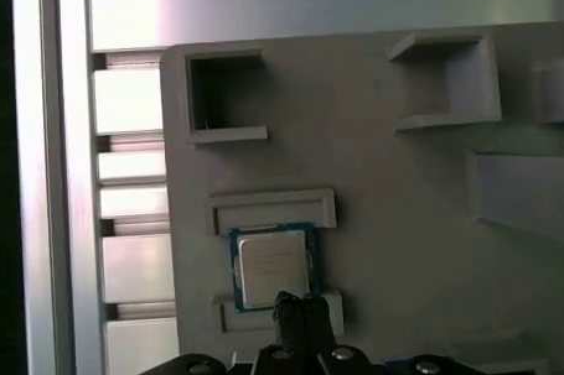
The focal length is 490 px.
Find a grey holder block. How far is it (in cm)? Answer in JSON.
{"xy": [449, 68], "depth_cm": 22.9}
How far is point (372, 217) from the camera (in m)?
0.229
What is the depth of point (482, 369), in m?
0.209
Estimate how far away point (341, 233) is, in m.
0.229
